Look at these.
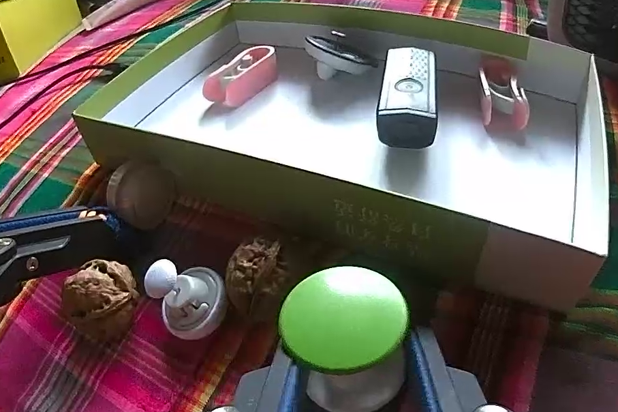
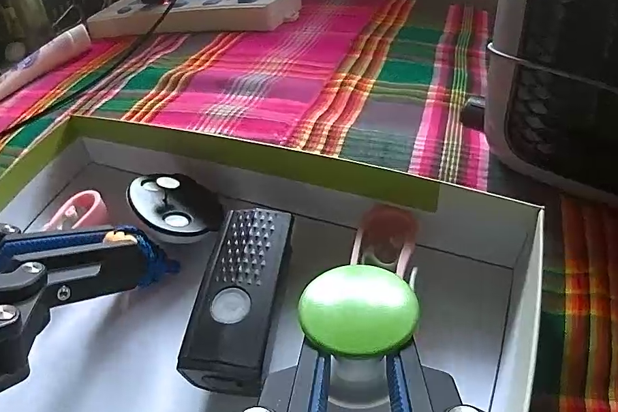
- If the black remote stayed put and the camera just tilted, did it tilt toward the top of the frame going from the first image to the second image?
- Yes
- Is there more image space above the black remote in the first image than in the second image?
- No
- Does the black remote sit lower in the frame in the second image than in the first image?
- Yes
